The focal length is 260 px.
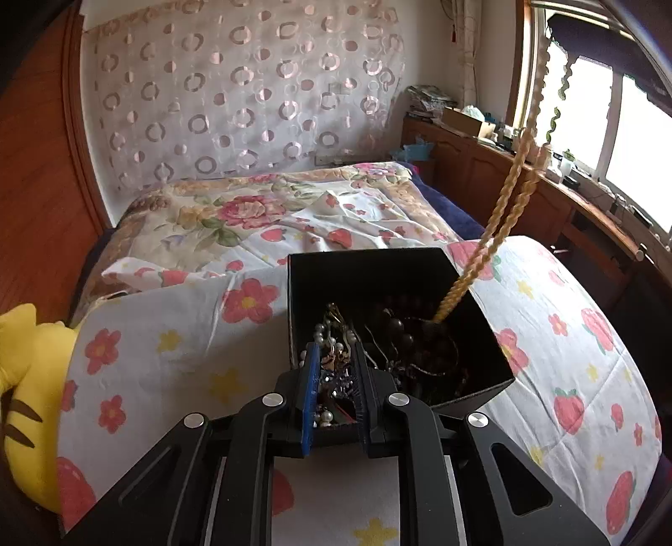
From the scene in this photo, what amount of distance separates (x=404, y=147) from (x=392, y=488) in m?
1.81

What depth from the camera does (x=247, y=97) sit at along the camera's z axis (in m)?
1.32

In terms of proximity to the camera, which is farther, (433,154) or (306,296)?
(433,154)

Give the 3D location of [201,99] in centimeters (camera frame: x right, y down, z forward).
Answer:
(-89.2, -123.6, 121.0)

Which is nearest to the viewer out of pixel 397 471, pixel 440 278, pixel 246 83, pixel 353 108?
pixel 397 471

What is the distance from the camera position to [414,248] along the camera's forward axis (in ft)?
0.65

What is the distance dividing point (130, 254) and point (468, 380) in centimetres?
89.0

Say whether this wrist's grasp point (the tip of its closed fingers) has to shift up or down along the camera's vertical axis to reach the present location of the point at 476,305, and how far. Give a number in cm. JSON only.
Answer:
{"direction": "up", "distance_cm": 2.1}

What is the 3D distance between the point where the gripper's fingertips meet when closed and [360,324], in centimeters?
7.7

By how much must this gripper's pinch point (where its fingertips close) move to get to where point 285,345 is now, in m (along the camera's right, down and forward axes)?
(-0.040, 0.012, 0.068)

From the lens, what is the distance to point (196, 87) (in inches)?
44.64

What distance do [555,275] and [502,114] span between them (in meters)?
1.82

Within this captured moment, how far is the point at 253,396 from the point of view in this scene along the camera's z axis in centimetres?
16.6

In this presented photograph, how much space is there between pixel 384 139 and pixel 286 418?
2201mm

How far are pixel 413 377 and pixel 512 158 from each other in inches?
61.11

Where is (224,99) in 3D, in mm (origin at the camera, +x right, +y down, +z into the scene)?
(-740, -1244, 1275)

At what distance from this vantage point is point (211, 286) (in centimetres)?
24.0

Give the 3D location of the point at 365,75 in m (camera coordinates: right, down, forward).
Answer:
(0.215, -1.538, 1.418)

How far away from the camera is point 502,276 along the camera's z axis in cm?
27.3

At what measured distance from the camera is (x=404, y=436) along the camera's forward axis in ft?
0.20

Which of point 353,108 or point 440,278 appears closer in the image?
point 440,278

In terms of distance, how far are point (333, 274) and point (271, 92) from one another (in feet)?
5.91

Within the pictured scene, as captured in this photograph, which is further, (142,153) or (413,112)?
(413,112)

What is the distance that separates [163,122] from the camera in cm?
119.6

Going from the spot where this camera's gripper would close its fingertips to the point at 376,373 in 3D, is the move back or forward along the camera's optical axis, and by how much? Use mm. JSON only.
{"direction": "back", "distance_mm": 37}

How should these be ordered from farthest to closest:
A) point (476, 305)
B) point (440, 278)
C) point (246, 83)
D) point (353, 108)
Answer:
point (353, 108), point (246, 83), point (440, 278), point (476, 305)

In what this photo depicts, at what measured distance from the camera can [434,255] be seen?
0.20 metres
